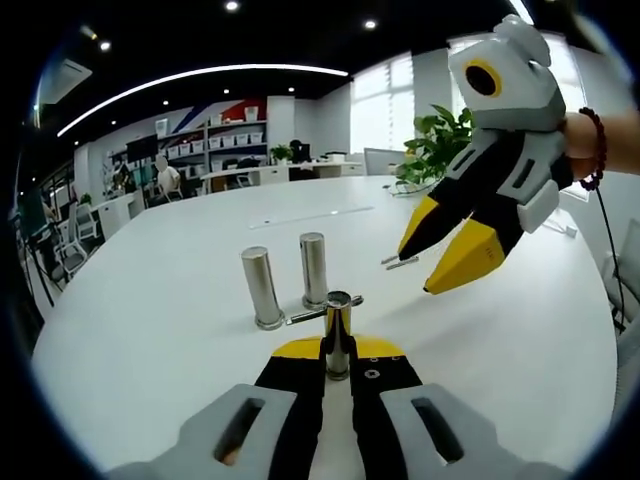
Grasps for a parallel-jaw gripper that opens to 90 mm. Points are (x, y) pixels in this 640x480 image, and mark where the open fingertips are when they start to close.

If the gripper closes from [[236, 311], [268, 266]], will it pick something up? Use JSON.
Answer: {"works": true}

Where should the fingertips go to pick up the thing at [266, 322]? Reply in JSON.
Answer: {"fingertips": [[241, 292], [280, 282]]}

